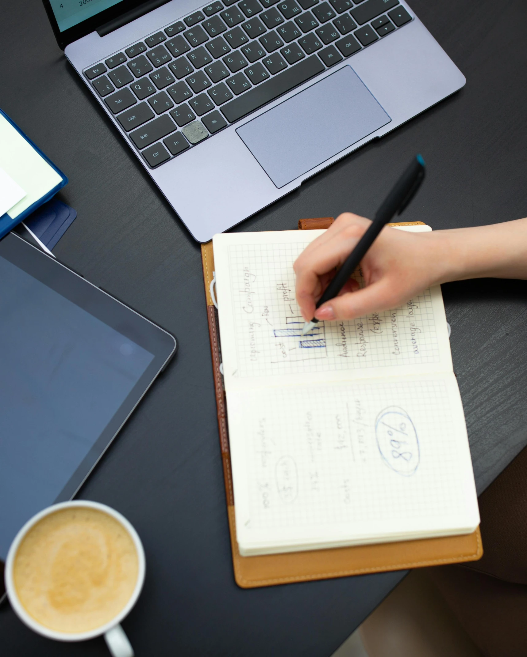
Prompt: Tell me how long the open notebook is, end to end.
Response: Probably 28.4 cm.

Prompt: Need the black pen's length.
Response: Somewhere around 15.0 cm.

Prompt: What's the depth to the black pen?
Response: 48.6 cm from the camera.

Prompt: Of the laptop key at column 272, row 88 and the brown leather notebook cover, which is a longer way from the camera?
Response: That's the laptop key.

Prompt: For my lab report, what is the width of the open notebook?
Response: Close to 20.0 cm.

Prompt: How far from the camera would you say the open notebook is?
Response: 53.3 cm, roughly.

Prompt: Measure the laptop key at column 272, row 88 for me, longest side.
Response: Approximately 11.4 cm.

